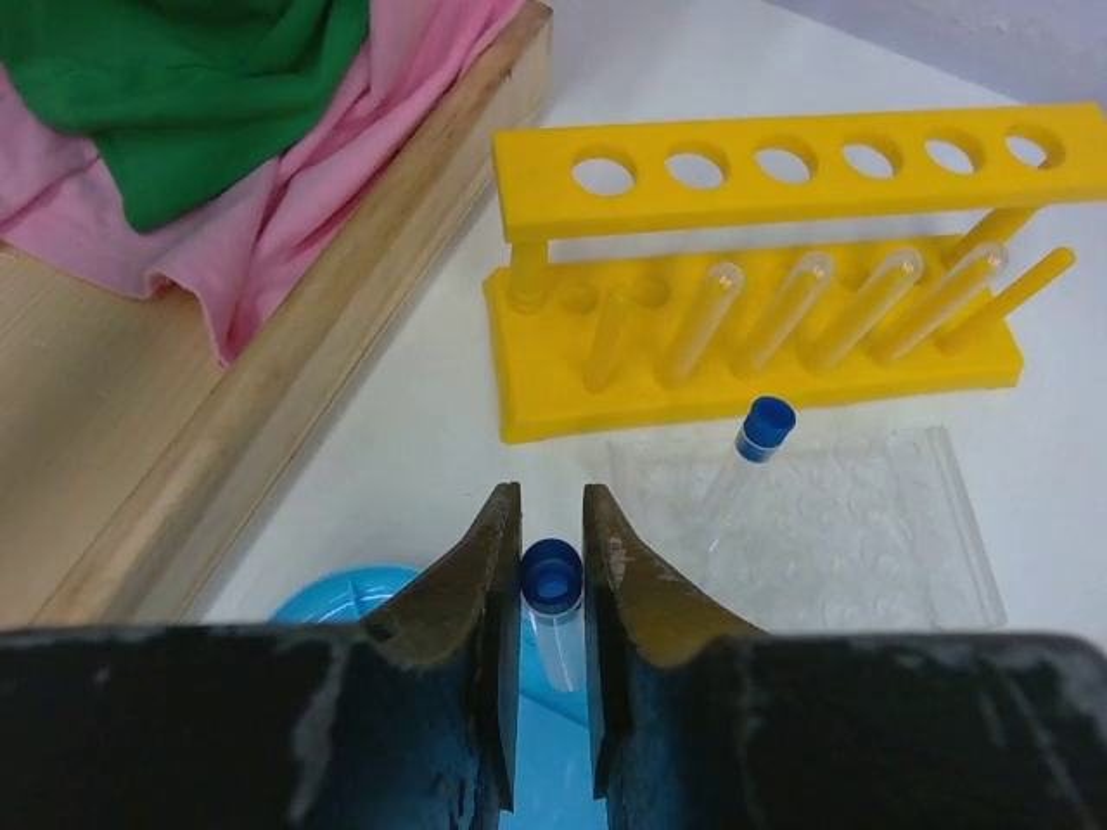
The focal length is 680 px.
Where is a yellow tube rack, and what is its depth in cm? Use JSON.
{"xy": [594, 370], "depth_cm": 25.9}
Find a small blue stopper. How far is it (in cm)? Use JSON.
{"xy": [550, 566], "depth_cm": 12.5}
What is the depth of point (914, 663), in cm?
3.3
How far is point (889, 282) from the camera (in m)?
0.23
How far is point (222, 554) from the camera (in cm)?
24.0
